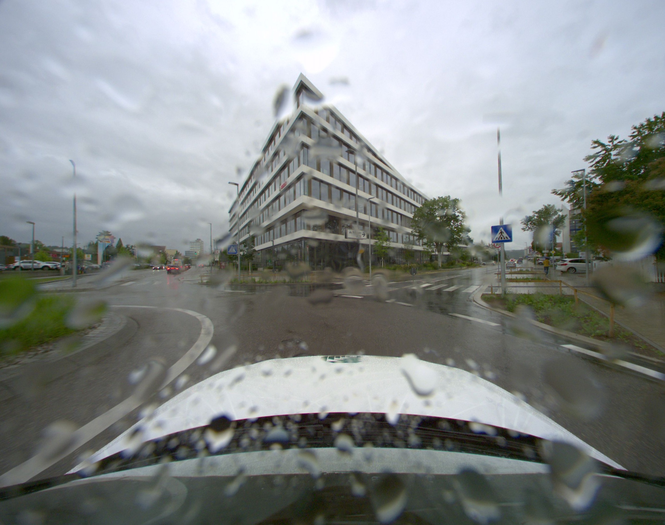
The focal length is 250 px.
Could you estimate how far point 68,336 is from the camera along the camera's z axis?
4.52 meters

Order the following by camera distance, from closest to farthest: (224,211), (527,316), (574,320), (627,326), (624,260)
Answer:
(627,326)
(574,320)
(527,316)
(624,260)
(224,211)

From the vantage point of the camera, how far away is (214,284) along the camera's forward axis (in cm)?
1965

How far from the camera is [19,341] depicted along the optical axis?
148 inches

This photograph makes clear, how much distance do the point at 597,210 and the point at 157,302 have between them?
66.0ft

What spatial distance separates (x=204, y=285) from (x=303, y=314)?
15313 mm

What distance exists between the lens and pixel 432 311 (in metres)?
7.72

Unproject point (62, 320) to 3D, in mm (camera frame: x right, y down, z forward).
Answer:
(-4964, 1069, 4500)

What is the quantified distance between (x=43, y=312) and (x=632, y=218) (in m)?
18.3

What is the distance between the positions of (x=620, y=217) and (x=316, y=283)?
656 inches

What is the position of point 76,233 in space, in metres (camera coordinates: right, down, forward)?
(-17.33, -1.82, 16.52)

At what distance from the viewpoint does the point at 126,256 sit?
73403mm

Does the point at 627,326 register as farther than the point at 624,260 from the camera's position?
No

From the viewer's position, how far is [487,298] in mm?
10751

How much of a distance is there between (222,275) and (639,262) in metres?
26.2

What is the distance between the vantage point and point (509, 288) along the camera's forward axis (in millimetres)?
14343

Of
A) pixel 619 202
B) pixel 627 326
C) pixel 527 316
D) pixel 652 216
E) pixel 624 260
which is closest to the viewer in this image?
pixel 627 326

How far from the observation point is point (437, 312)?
7.53 meters

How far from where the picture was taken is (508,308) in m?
8.05

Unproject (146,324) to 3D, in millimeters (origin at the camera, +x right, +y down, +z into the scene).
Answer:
(-4785, 1572, 6258)

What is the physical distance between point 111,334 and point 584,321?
34.6ft

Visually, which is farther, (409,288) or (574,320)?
(409,288)

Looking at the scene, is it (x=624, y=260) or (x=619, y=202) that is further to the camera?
(x=624, y=260)
